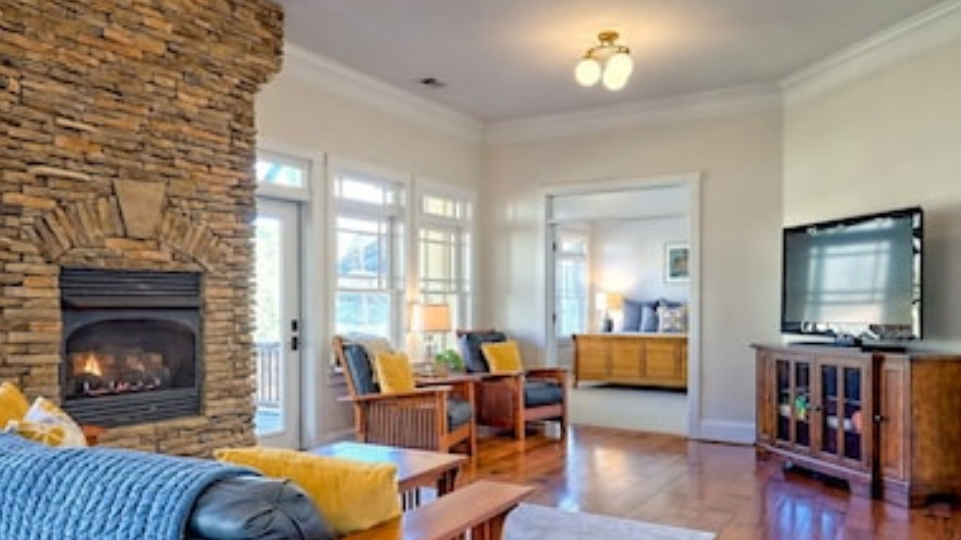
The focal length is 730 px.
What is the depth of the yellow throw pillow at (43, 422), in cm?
226.6
